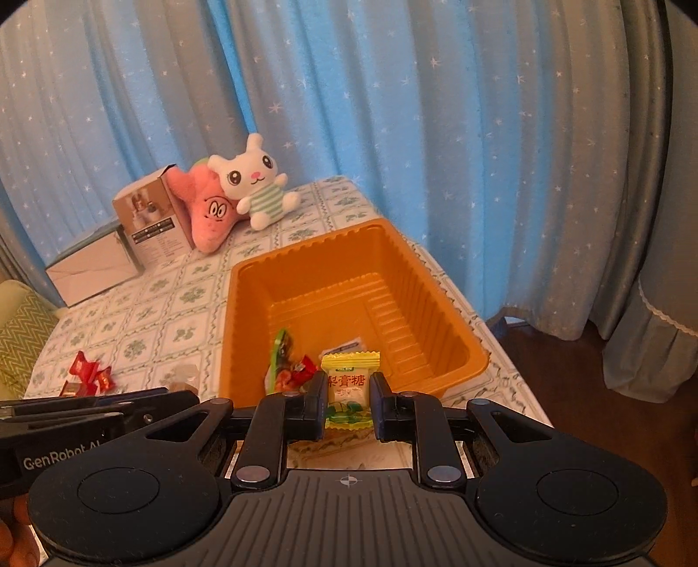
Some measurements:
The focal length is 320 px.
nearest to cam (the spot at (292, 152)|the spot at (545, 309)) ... spot at (292, 152)
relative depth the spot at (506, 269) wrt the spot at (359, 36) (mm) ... 470
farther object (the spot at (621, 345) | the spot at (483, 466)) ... spot at (621, 345)
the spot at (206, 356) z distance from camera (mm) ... 396
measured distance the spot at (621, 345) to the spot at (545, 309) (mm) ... 353
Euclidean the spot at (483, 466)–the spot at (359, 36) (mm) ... 878
